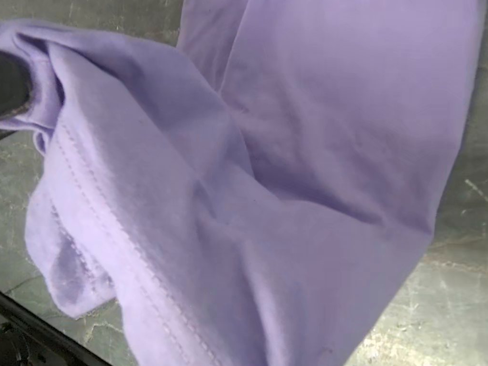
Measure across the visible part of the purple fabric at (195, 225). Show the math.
Actual span ≈ 23.4 cm
Endpoints: (48, 287), (466, 111)
Span in pixels = √((466 − 48)² + (287 − 111)²) = 454 px
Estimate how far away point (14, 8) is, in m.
0.343
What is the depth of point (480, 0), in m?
0.164
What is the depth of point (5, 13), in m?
0.351
